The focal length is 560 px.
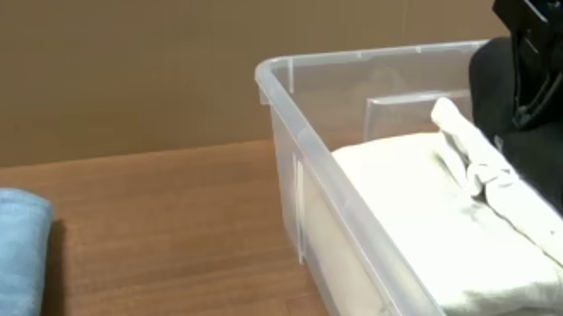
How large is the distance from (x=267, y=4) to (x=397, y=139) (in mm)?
226

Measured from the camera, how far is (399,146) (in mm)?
424

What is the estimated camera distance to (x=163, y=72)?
1.909 ft

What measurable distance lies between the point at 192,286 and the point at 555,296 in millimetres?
234

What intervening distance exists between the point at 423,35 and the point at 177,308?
1.354ft

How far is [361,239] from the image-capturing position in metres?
0.241

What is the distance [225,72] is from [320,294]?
0.294m

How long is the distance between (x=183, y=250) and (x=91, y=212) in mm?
113

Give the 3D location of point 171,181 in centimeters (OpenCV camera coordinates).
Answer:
(-10.9, 2.4, 54.7)

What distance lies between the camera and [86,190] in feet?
1.756

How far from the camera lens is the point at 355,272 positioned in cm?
28.9

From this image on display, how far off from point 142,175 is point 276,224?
6.67 inches

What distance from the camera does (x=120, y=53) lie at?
0.565m

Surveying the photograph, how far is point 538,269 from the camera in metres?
0.301

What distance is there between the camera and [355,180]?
382 mm

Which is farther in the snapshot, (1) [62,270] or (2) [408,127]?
(2) [408,127]

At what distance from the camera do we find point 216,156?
0.599 m

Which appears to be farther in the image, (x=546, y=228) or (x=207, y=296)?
(x=207, y=296)

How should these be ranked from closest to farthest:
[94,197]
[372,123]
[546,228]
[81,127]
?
[546,228] → [372,123] → [94,197] → [81,127]

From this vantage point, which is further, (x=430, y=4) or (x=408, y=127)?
(x=430, y=4)

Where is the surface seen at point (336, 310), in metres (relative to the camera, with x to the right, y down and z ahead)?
(0.034, 0.096, 0.346)

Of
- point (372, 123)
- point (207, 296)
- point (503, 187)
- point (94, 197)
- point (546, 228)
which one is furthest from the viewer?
point (94, 197)

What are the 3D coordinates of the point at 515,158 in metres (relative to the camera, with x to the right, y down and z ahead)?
(0.151, 0.001, 0.367)
